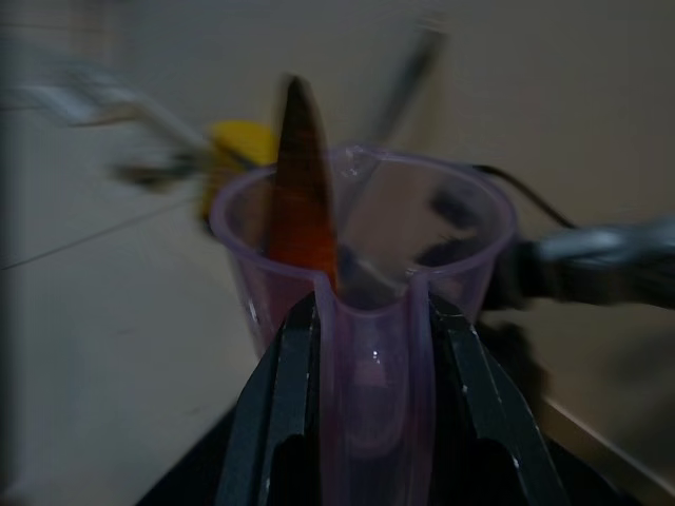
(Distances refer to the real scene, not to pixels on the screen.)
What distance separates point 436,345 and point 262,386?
34 mm

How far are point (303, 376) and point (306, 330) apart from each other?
12 millimetres

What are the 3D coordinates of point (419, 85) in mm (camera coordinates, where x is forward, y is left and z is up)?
(820, -159, 328)

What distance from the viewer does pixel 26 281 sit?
82.2 centimetres

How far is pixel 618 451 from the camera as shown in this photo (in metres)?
0.942

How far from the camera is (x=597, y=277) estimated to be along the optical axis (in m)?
0.320

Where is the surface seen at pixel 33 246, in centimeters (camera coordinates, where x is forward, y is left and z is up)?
(85.8, 62.7, 1.6)

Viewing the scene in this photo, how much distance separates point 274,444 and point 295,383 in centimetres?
1.1

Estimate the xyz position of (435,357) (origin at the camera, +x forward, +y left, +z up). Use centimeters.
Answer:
(8.2, -1.9, -2.0)

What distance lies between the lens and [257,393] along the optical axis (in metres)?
0.070

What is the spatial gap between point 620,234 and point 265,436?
34.3cm

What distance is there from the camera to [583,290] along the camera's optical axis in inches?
13.05

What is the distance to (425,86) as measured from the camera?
818 millimetres

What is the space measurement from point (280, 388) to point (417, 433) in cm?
3.6

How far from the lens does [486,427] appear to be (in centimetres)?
6.5

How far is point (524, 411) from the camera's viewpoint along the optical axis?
0.220 feet

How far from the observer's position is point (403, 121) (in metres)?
0.849
